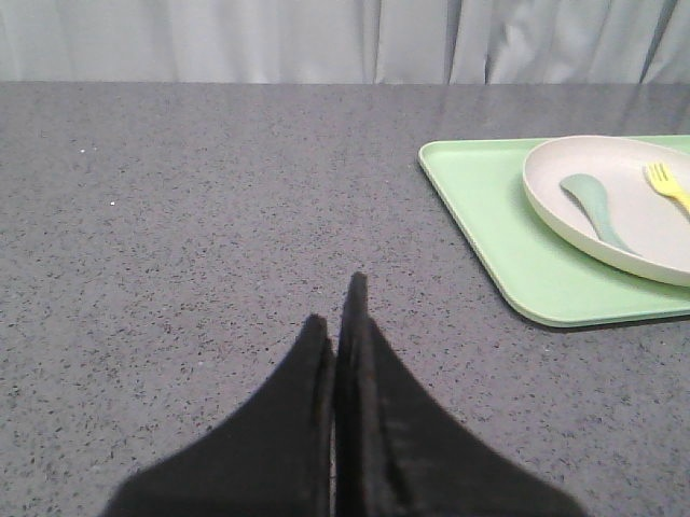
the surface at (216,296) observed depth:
15 inches
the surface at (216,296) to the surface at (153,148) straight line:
9 inches
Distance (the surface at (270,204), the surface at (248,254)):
3 inches
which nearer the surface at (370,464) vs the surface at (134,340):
The surface at (370,464)
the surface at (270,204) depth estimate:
18 inches
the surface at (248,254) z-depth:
16 inches
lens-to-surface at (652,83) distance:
32 inches
